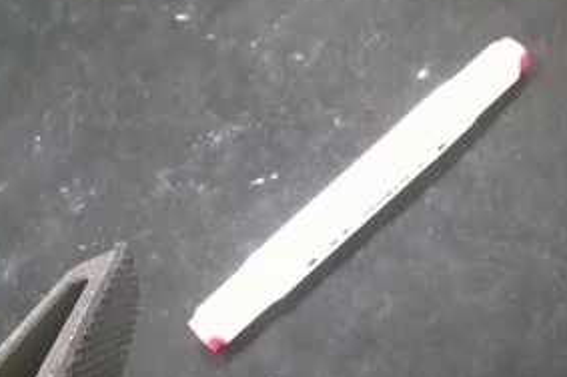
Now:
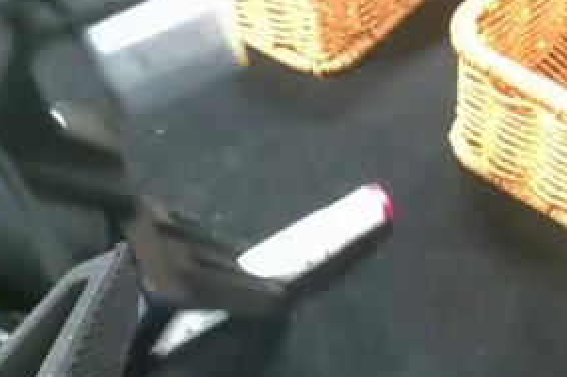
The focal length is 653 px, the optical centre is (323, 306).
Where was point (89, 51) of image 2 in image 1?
out of view
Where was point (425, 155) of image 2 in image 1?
out of view
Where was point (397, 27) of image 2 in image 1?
out of view
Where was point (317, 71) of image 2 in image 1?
out of view
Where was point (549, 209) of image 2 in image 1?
out of view
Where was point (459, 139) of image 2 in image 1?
out of view
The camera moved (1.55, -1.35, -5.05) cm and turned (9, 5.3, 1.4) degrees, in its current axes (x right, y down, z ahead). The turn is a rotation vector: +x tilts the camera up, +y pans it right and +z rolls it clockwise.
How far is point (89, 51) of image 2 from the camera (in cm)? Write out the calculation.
Same point in image 1: out of view, so can't triangulate
Depth ~ 18.0 cm
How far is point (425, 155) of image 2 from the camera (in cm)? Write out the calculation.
Same point in image 1: out of view, so can't triangulate
Depth ~ 32.3 cm
